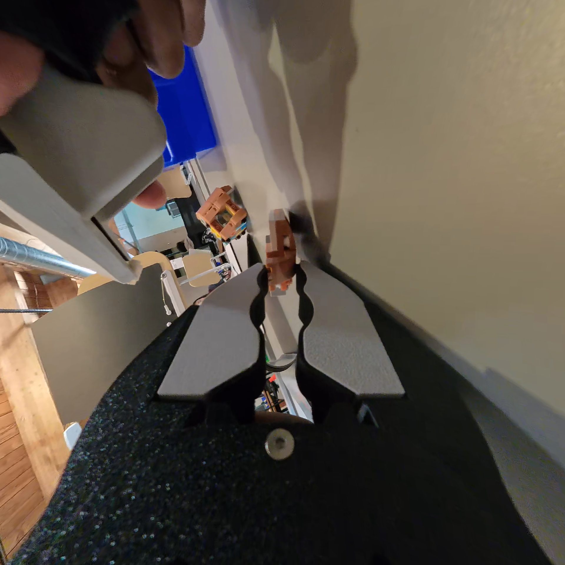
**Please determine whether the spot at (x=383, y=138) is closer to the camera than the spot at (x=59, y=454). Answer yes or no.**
yes

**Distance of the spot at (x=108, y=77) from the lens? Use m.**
0.10m

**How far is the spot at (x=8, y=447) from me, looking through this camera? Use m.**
2.50m

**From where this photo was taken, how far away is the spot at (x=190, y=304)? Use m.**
2.32m

